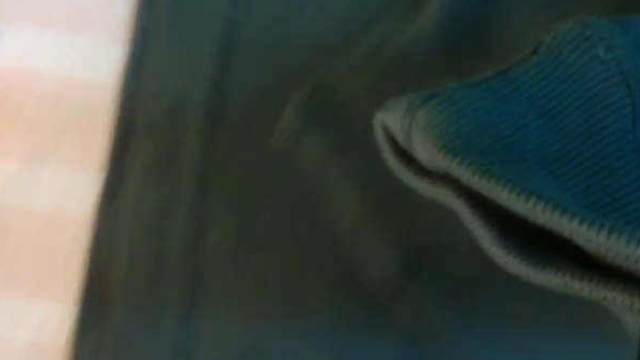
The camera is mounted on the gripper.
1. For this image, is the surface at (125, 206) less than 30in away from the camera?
yep
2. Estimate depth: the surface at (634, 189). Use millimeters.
175mm
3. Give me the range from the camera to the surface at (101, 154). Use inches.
10.8in
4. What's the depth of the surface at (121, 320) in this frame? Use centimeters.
28.3cm
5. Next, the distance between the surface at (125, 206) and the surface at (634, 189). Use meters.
0.152m
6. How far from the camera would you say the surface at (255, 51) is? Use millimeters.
274mm
